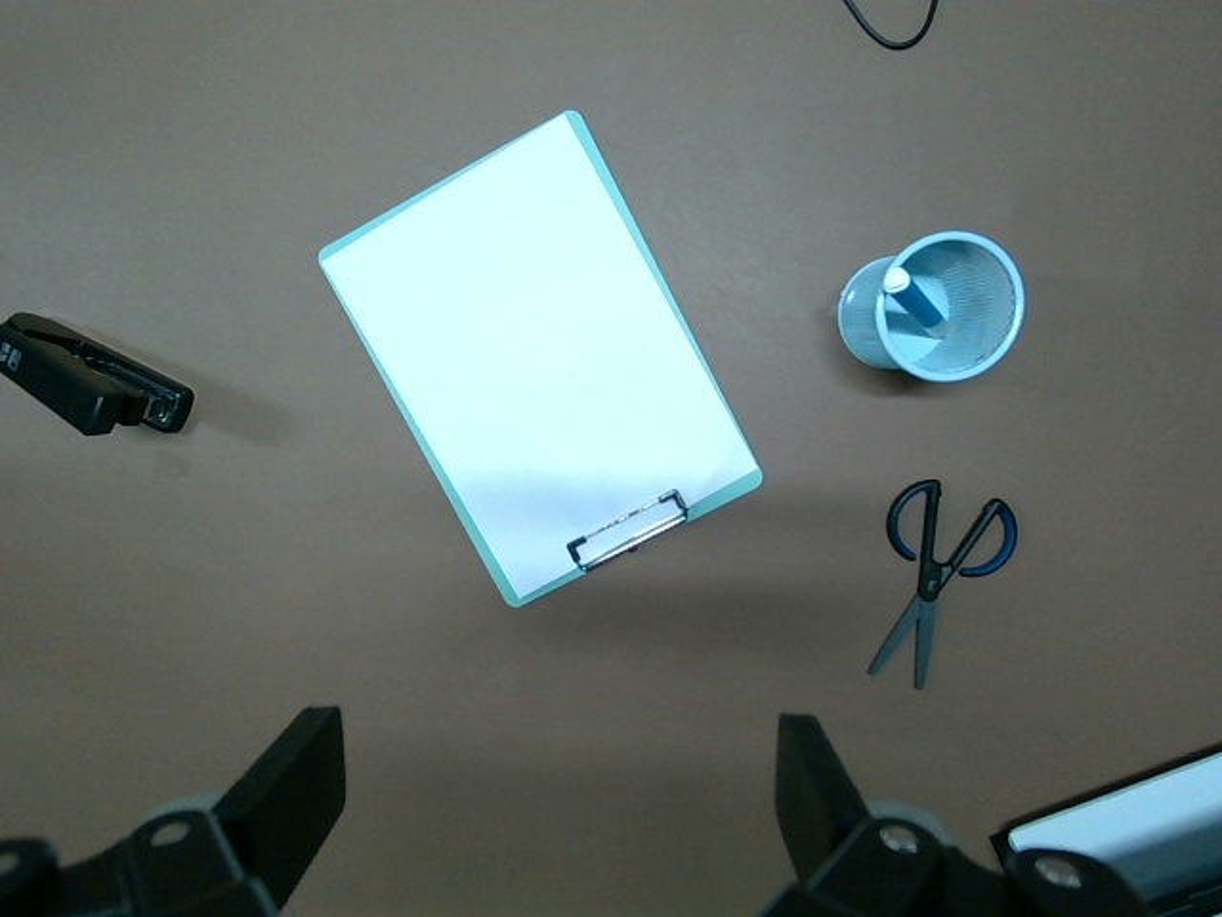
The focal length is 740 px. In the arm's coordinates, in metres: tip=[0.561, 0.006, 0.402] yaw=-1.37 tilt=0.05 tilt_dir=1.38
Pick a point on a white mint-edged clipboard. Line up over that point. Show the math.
White mint-edged clipboard: at (510, 306)
Spot straight below the gripper: (619, 488)
Error right in the picture ~ -0.079 m
Error up in the picture ~ 0.138 m
Picture right, in the arm's axes = (cos(yaw), sin(yaw)) = (cos(-1.37), sin(-1.37)) = (0.199, -0.980)
Picture up, in the arm's axes = (-sin(yaw), cos(yaw)) = (0.980, 0.199)
Move = error right * picture right + error up * picture up = -0.079 * (0.199, -0.980) + 0.138 * (0.980, 0.199) = (0.120, 0.105) m
Target = tip + move = (0.561, 0.006) + (0.120, 0.105) = (0.681, 0.111) m
Length of the move = sqrt(0.120**2 + 0.105**2) = 0.159 m
Lined up already (within 0.02 m)? 0.159 >= 0.02, so no
